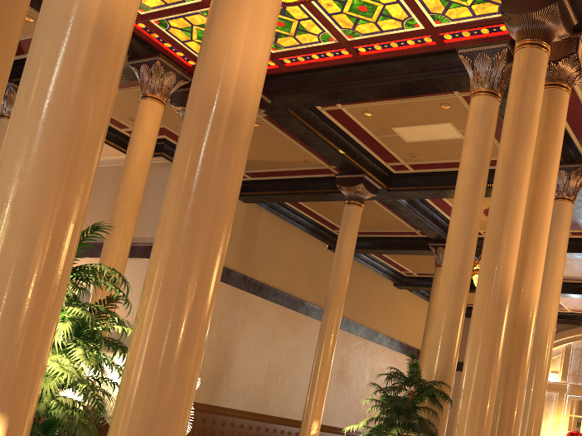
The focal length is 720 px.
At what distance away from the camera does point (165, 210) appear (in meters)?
3.61

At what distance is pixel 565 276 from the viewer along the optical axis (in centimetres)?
1828

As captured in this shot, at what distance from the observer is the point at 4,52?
3.70 m

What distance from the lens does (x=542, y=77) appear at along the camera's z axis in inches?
287

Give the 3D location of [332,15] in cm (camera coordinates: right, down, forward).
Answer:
(50, -246, 929)

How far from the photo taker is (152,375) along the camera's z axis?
3.32 m

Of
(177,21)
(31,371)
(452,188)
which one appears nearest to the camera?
(31,371)

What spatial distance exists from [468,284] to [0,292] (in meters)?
5.99

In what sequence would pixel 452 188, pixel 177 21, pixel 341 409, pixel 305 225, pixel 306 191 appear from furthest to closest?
pixel 341 409, pixel 305 225, pixel 306 191, pixel 452 188, pixel 177 21

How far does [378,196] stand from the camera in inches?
566

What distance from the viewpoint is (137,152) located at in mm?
10568

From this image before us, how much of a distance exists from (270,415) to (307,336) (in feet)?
7.57

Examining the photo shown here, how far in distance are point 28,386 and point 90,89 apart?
1171mm

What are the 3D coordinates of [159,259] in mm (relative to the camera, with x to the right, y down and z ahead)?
(-609, 204, 3506)

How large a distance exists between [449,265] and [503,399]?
5.45 feet

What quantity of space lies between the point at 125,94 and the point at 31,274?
423 inches

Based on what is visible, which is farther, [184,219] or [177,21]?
[177,21]

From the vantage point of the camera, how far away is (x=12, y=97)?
42.3 feet

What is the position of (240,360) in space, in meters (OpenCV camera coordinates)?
(-1.12, 3.26, 16.54)

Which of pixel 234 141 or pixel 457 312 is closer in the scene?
pixel 234 141

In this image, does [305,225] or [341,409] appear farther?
[341,409]

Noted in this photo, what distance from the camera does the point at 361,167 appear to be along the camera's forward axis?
522 inches

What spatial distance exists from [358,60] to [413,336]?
1475 centimetres
